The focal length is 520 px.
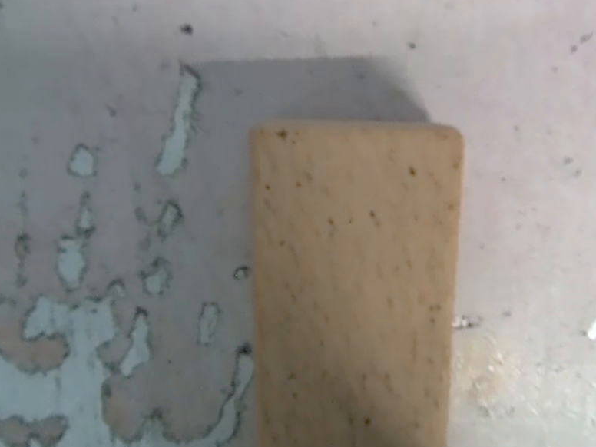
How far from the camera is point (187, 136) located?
0.082 meters

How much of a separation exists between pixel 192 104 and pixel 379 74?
1.15 inches

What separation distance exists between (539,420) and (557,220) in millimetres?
36

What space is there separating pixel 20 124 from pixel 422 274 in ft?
0.208

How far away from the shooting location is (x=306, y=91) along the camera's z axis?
8.0 cm

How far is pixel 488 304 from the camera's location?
0.288 feet

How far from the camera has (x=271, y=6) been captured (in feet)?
0.253

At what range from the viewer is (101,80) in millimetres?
80

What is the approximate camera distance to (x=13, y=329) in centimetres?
8.9

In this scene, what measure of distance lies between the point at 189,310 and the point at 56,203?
0.085 ft

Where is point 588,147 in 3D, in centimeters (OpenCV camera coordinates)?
(4.9, -1.2, 8.2)

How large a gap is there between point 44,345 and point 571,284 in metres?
0.090

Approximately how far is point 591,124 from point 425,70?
0.029m

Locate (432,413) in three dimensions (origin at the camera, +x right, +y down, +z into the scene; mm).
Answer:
(20, 26, 76)

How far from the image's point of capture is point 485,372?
9.1 centimetres

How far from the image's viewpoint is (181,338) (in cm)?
8.9

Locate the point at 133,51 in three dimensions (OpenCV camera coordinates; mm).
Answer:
(-24, -24, 79)

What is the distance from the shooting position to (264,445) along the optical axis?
0.262 ft
